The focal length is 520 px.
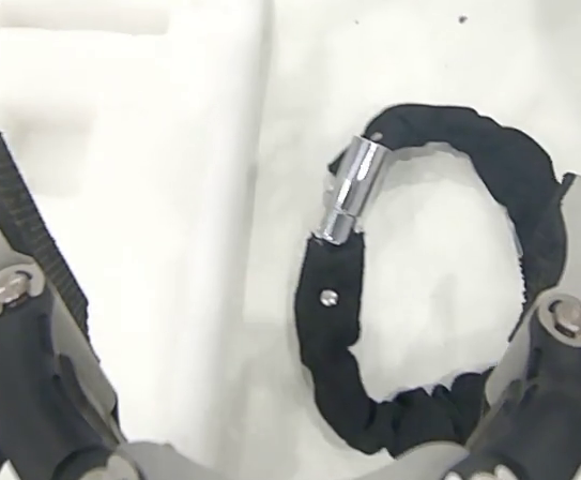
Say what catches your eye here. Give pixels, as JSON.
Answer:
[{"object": "black chain lock", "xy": [340, 378]}]

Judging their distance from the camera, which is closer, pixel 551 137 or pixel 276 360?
pixel 276 360

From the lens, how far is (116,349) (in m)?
0.20

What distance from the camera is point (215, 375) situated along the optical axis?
0.20 meters

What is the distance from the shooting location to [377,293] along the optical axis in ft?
0.81

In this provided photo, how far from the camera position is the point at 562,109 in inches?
11.02

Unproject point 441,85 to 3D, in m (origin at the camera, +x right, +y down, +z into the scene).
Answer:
(0.088, -0.089, 0.286)

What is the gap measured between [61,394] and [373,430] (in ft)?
0.50

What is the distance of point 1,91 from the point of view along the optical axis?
0.25 meters

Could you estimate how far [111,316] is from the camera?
208 mm

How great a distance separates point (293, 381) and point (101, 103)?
15.8 cm

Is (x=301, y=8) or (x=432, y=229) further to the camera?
(x=301, y=8)

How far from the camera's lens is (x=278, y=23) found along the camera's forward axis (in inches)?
11.89

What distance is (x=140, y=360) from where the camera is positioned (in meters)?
0.20

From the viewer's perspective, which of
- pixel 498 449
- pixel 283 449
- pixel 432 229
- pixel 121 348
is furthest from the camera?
pixel 432 229

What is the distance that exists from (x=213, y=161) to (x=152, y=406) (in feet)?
0.33

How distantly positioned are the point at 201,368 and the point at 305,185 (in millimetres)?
107

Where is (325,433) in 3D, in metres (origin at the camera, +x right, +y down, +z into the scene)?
(0.015, 0.080, 0.228)
